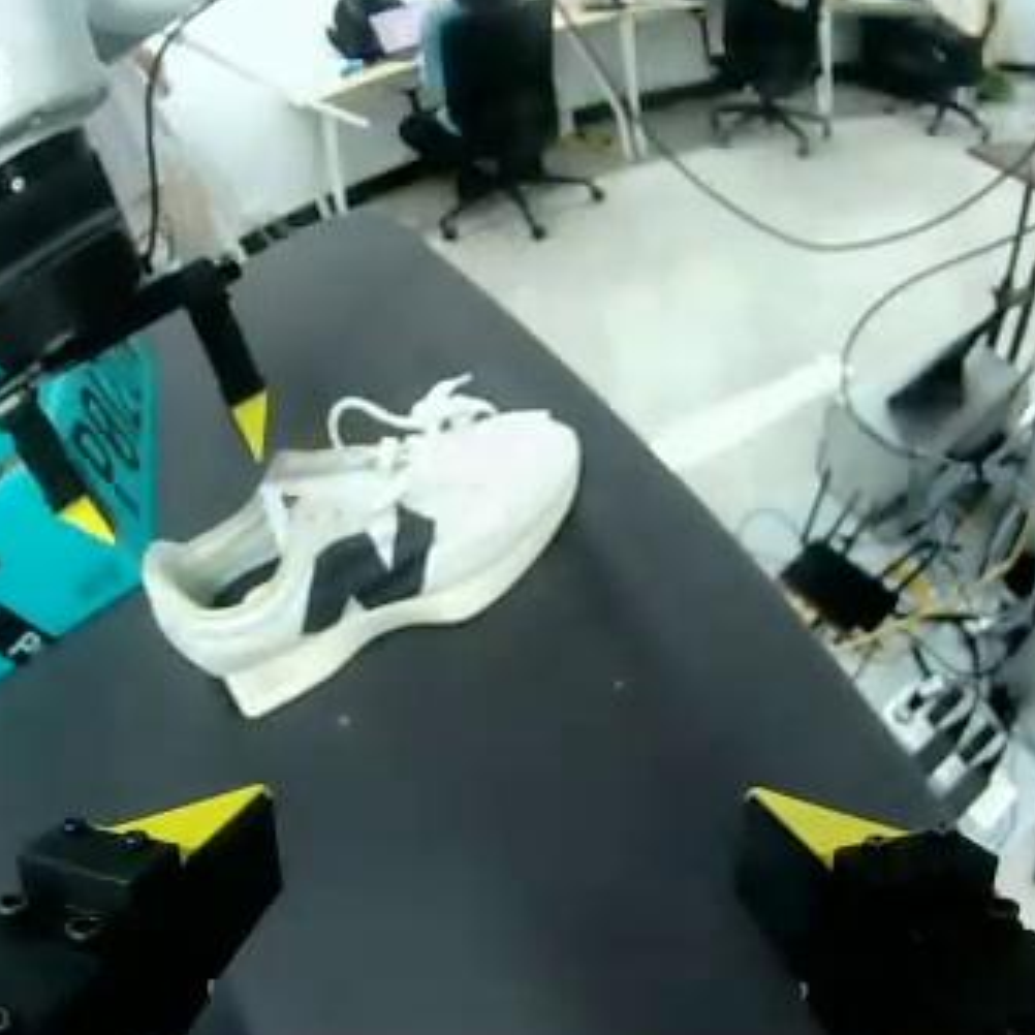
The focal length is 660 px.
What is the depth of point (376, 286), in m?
0.720
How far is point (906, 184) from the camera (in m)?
2.224
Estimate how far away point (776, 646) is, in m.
0.351
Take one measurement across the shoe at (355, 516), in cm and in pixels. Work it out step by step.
True span ≈ 13.2 cm
Opposite edges: (306, 452), (438, 624)
Apparent span = √((438 - 306)² + (624 - 452)²) = 217 px
